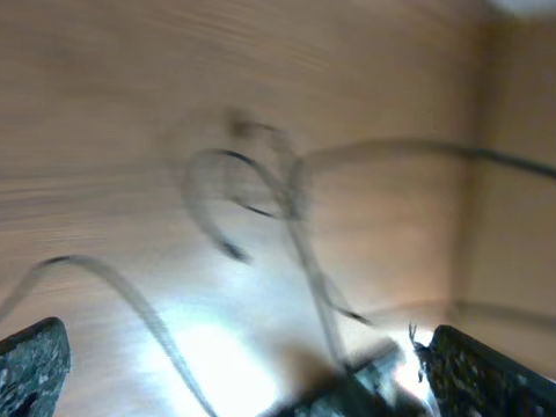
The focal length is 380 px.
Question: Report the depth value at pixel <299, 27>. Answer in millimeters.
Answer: About 462 millimeters from the camera.

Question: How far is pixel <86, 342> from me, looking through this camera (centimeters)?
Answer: Roughly 33.3 centimeters from the viewpoint.

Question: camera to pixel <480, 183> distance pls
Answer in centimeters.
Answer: Depth: 100.8 centimeters.

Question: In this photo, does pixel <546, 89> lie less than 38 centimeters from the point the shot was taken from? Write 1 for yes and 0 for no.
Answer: 0

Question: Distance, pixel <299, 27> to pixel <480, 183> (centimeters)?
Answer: Around 75.7 centimeters, point to point.

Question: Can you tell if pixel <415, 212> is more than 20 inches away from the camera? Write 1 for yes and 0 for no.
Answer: 1

